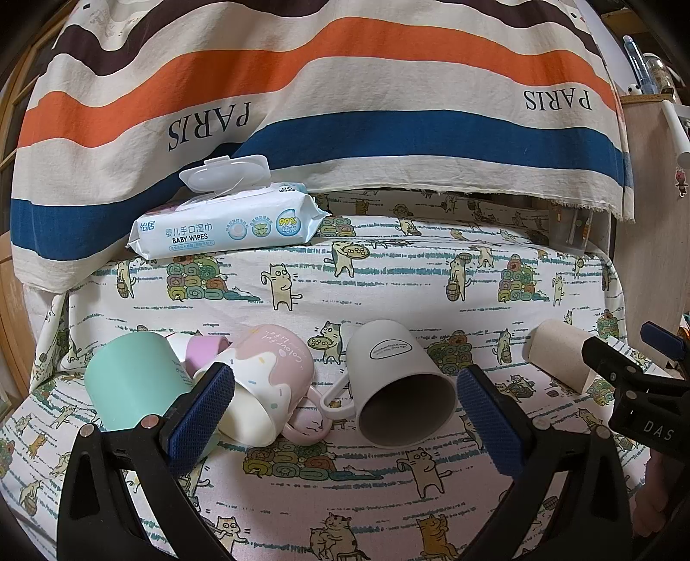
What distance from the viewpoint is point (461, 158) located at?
29.0 cm

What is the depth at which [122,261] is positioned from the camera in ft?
0.79

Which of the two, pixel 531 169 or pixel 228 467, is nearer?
pixel 228 467

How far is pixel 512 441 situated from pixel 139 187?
33.4 cm

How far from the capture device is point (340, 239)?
0.994 ft

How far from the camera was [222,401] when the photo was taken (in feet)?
0.30

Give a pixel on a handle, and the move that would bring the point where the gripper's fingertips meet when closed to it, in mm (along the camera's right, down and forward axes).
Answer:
(318, 434), offset (-20, 89, 70)

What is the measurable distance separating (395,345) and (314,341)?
105 mm

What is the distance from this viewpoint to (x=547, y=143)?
26.6cm

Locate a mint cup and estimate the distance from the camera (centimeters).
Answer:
[130, 389], 12.1 centimeters

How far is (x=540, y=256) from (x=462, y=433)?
26.6 centimetres

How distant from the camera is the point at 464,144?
282 mm

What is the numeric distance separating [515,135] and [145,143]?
464 millimetres

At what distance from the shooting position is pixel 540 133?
0.880ft

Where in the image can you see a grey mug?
[397,384]

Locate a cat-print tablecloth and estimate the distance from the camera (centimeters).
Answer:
(388, 281), 27.8 centimeters

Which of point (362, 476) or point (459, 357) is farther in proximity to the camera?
point (459, 357)

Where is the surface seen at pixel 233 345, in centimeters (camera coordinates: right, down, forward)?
(-9.2, 4.8, 20.6)

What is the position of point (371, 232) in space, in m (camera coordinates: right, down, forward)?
(0.038, -0.074, 0.346)

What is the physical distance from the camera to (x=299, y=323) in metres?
0.28
